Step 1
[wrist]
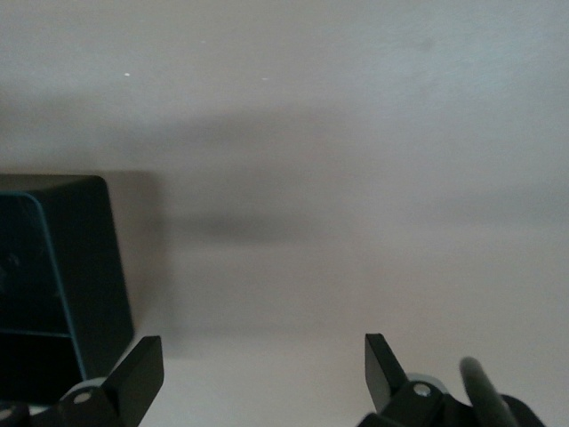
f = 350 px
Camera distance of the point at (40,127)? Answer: about 37.0 cm
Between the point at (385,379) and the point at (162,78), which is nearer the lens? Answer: the point at (385,379)
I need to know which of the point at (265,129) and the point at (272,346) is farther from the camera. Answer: the point at (272,346)
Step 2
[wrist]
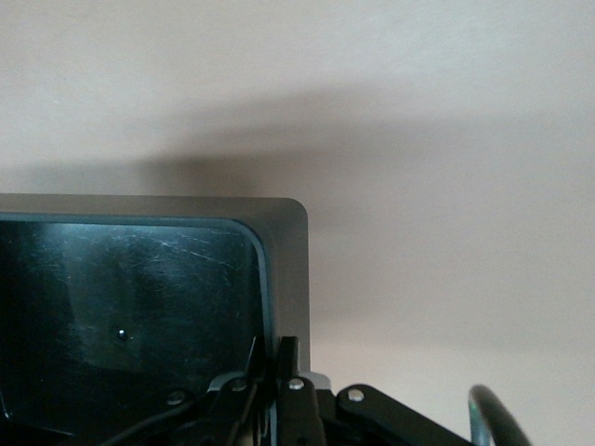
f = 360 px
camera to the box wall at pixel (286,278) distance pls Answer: about 16.7 cm
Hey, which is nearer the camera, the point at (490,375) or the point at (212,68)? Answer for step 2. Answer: the point at (212,68)
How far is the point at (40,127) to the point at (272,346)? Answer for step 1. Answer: about 36.3 cm
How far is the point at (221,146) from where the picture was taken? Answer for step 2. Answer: about 38.2 cm
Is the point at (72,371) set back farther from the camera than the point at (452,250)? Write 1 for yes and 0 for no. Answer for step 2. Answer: 0
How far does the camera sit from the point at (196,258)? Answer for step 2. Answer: about 24.6 cm
